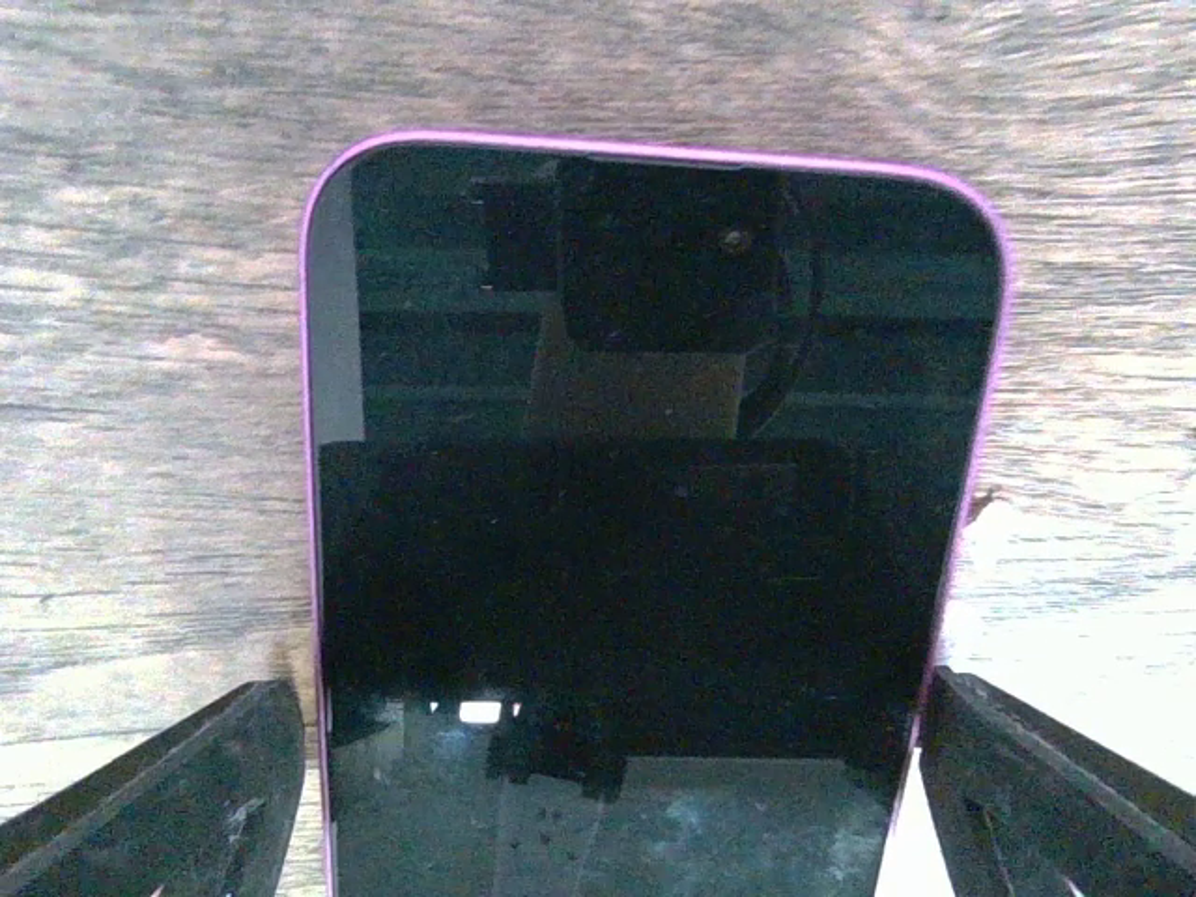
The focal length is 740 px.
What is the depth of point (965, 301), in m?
0.077
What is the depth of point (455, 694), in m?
0.088
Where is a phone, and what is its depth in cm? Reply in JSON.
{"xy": [636, 524], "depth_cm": 8.2}
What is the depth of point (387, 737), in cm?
9.0
